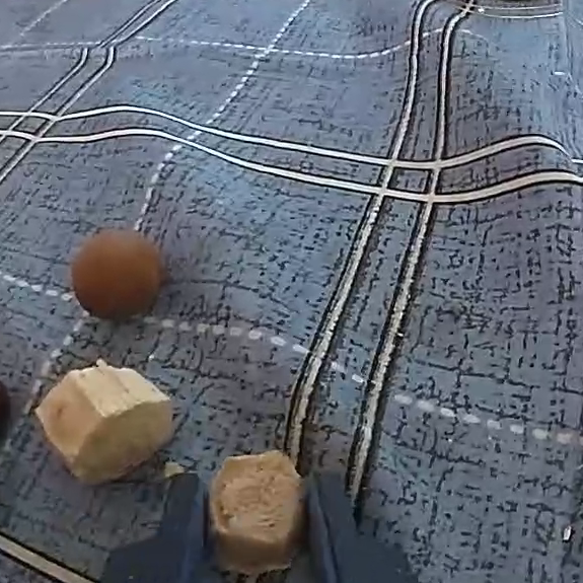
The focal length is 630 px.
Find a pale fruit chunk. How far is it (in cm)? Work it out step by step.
Location: (257, 510)
Opposite edges: (248, 454), (267, 571)
Size in pixels = √((267 - 248)² + (571 - 454)²) = 119 px
Physical size ≈ 2.3 cm
Distance = focal length × physical size / size in pixels = 630 × 2.3 / 119 = 12.2 cm
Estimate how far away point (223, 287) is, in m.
0.155
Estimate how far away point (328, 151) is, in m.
0.197
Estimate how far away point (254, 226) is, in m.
0.173
